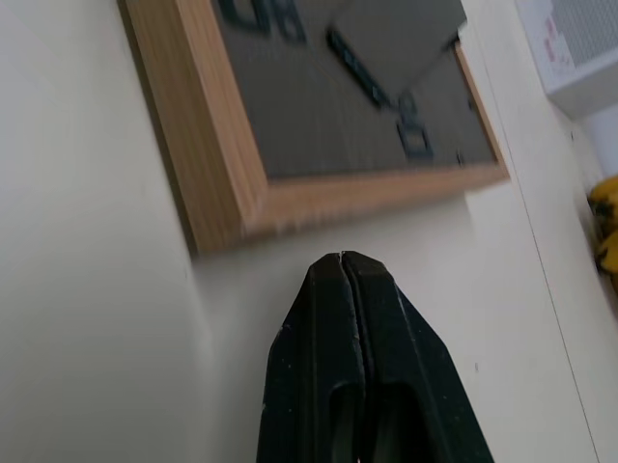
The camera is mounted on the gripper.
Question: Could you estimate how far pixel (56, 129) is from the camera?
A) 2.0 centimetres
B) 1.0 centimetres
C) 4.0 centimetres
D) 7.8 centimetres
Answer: D) 7.8 centimetres

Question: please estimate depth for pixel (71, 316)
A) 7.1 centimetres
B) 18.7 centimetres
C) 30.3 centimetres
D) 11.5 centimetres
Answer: A) 7.1 centimetres

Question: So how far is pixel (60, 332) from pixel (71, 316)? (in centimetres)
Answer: 0.3 centimetres

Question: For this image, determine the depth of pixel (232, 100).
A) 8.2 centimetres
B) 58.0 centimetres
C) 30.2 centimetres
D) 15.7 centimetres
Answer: A) 8.2 centimetres

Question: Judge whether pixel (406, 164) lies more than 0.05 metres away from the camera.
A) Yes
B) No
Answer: A) Yes

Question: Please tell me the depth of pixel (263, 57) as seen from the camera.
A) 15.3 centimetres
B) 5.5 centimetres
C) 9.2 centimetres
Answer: C) 9.2 centimetres

